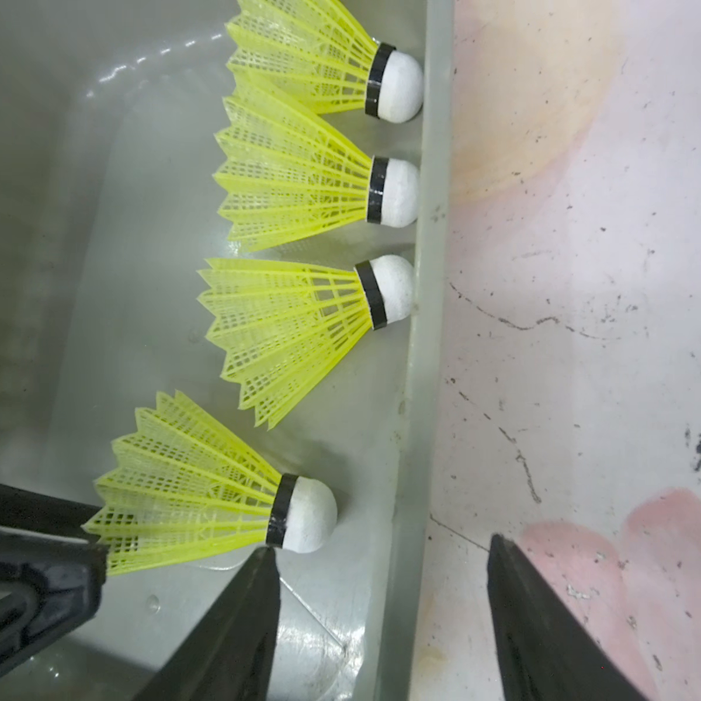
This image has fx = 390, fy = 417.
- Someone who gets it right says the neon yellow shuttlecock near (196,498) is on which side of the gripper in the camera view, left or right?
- left
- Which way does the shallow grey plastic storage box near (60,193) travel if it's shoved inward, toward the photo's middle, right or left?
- right
